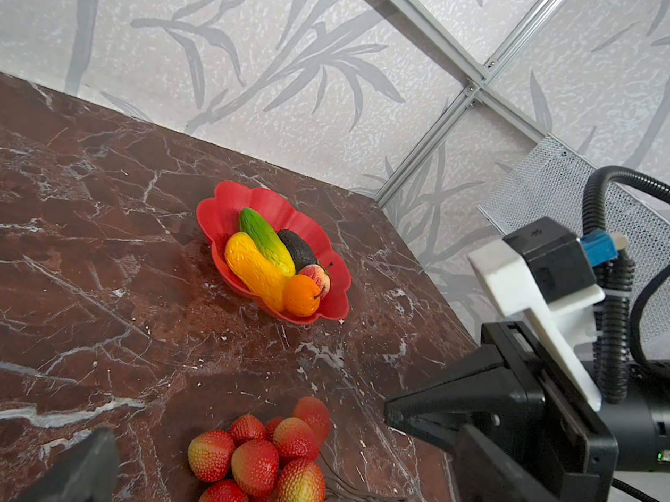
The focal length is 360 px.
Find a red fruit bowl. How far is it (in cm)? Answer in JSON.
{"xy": [235, 197], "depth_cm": 55.6}
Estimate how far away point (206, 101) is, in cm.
69.1
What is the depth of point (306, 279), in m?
0.458
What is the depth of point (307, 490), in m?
0.261
